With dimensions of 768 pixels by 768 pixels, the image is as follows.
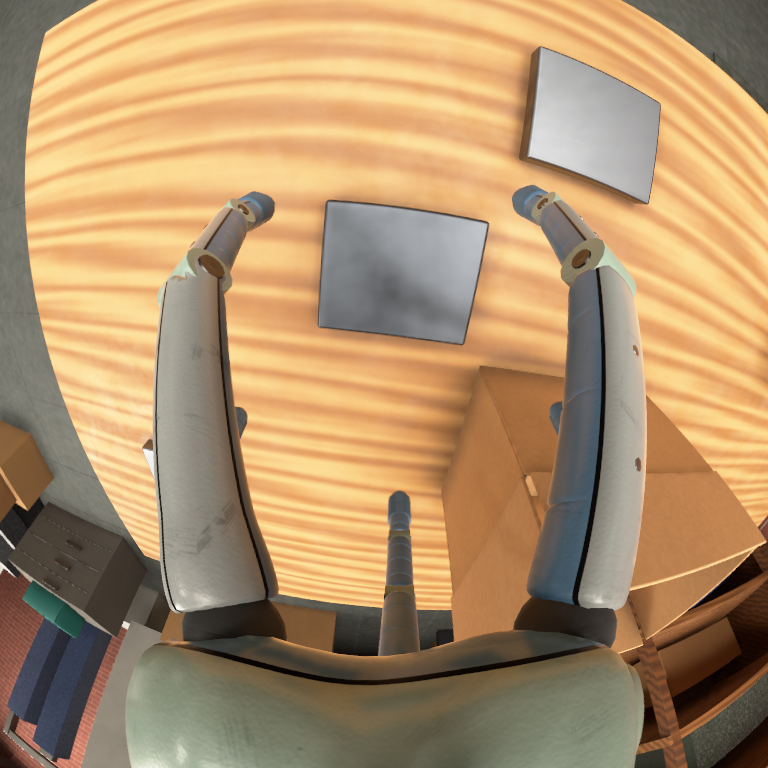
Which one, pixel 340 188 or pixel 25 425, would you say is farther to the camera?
pixel 25 425

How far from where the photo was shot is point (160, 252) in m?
0.274

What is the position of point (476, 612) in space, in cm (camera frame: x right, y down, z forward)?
(7.1, 17.5, 21.5)

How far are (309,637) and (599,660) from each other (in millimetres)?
2909

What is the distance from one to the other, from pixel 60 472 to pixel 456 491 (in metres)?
3.005

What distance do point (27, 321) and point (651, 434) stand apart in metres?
2.434

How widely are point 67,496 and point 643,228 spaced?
3.564m

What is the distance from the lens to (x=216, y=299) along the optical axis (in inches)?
2.50

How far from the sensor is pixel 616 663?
0.020 m

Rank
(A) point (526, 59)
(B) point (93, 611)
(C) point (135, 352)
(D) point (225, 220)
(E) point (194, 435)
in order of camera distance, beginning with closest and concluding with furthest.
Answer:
1. (E) point (194, 435)
2. (D) point (225, 220)
3. (A) point (526, 59)
4. (C) point (135, 352)
5. (B) point (93, 611)

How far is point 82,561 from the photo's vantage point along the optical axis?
173.5cm

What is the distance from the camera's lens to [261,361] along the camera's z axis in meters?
0.332

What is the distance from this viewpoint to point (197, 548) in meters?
0.035

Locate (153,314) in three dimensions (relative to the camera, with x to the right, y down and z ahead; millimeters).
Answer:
(-249, -75, 307)

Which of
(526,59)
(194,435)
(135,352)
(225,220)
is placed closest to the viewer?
(194,435)

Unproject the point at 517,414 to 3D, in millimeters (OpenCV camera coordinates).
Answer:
(105, 24, 255)

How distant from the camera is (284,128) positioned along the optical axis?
222 mm

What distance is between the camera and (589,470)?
40 mm

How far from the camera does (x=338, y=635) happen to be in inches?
105.78

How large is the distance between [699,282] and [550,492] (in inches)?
16.51

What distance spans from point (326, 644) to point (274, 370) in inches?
105.58

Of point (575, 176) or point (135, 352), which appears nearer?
point (575, 176)

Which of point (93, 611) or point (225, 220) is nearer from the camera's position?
point (225, 220)
